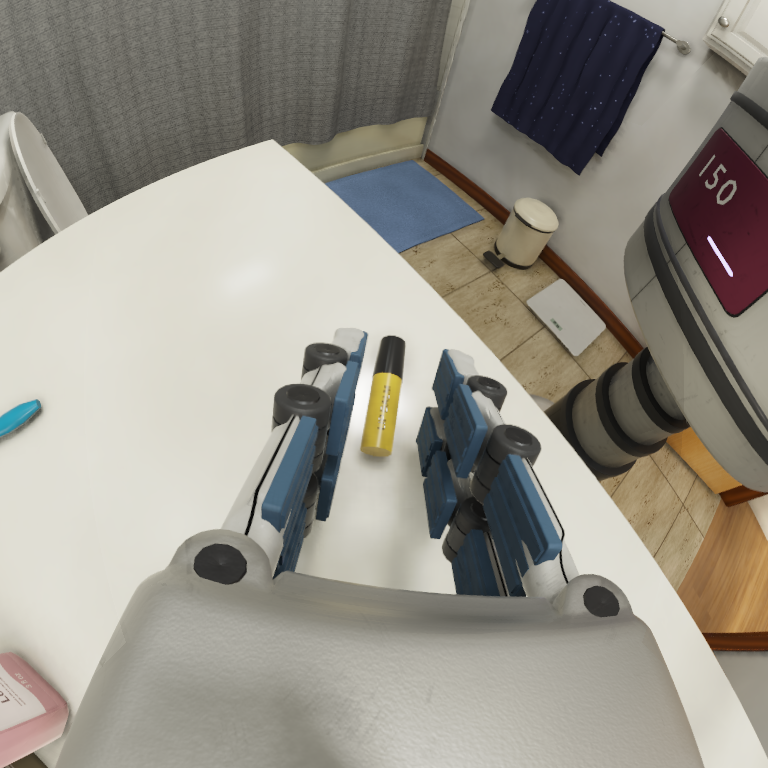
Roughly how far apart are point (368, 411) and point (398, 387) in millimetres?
21

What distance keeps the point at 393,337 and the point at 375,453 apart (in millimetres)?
64

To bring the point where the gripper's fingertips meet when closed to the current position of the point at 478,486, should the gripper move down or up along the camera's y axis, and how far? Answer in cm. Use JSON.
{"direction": "down", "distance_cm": 1.8}

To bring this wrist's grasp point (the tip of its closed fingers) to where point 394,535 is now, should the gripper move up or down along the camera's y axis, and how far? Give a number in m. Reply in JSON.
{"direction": "down", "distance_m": 0.063}

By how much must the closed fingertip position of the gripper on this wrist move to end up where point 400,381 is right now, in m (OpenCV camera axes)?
(0.005, -0.012, 0.052)

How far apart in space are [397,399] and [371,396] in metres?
0.013

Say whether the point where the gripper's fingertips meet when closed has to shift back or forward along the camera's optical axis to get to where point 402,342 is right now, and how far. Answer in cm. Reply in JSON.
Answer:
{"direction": "forward", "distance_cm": 6.1}

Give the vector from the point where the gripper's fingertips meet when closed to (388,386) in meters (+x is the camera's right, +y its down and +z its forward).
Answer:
(-0.002, -0.010, 0.045)

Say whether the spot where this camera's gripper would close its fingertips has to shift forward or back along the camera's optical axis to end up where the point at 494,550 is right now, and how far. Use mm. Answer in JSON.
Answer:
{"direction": "back", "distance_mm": 51}

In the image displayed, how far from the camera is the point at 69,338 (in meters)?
0.190

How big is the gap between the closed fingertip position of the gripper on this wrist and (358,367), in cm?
2.6

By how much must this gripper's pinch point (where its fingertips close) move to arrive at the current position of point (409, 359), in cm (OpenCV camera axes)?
(1.1, -2.5, 7.3)

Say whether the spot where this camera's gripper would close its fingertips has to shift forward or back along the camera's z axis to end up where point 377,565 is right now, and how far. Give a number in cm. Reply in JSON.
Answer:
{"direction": "forward", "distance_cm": 2.1}

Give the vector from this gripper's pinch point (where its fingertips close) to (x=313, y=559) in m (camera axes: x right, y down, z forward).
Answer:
(-0.037, 0.072, 0.017)

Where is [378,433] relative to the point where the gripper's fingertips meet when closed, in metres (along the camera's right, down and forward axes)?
(-0.006, 0.013, 0.034)

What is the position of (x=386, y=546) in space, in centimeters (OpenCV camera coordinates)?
(0.1, 7.9, 17.4)

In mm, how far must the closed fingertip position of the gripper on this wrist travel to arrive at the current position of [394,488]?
57

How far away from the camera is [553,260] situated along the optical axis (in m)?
1.545

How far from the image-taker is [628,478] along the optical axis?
1.181 m

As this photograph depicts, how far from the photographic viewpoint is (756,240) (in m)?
0.151
